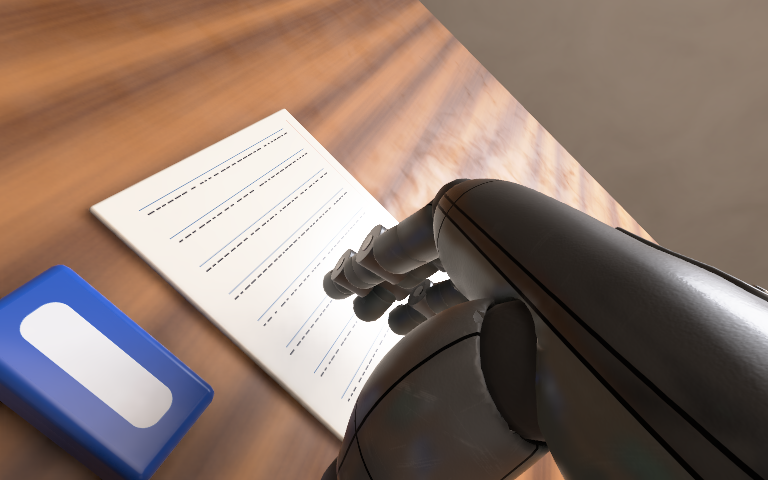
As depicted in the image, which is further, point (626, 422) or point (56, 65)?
point (56, 65)

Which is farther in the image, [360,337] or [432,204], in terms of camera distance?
[360,337]

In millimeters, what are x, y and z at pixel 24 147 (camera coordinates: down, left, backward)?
(-45, 175, -231)

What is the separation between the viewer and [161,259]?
0.788 feet

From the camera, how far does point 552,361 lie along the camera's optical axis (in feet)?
0.250

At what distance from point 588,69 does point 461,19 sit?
58.1 cm

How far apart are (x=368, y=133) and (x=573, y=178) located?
1.475 feet

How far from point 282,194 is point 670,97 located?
2166 mm

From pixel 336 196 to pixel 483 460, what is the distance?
0.283 m

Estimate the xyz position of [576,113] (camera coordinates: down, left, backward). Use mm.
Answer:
(-567, -863, -2128)

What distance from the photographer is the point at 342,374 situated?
27.2 cm

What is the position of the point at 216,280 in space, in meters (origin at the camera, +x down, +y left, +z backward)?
(0.022, 0.089, -0.253)

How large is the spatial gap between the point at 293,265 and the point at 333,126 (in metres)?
0.163

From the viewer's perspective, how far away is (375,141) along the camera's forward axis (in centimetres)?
43.9

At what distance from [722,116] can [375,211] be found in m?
2.184

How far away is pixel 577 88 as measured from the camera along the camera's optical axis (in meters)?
2.068

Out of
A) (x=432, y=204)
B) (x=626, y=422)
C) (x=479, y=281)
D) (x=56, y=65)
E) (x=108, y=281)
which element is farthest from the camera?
(x=56, y=65)

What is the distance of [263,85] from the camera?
37.8 cm

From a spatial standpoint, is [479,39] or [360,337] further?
[479,39]

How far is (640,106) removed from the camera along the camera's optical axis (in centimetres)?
203.6

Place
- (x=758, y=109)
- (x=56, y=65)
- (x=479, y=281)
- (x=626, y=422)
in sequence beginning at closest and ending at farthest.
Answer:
(x=626, y=422) < (x=479, y=281) < (x=56, y=65) < (x=758, y=109)

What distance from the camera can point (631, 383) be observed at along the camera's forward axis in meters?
0.064

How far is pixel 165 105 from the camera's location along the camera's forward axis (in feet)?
0.992
